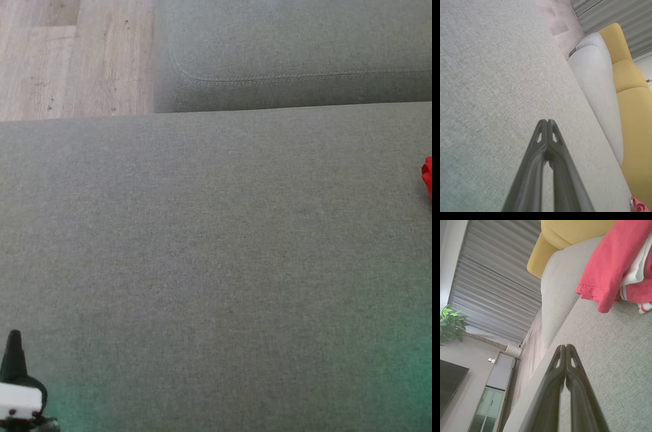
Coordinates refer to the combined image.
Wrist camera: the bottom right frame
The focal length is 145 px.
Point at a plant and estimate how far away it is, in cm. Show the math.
Pixel: (446, 326)
Opposite edges: (440, 345), (454, 311)
Apparent span = sqrt((454 - 440)**2 + (345 - 311)**2) = 37 px
Real span ~ 77.7 cm
Depth = focal length * real span / apparent span = 145 * 77.7 / 37 = 304.5 cm
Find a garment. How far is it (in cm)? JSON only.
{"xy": [619, 264], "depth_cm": 16.5}
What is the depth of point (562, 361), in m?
0.086
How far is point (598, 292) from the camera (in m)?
0.232
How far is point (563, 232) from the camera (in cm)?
113.3
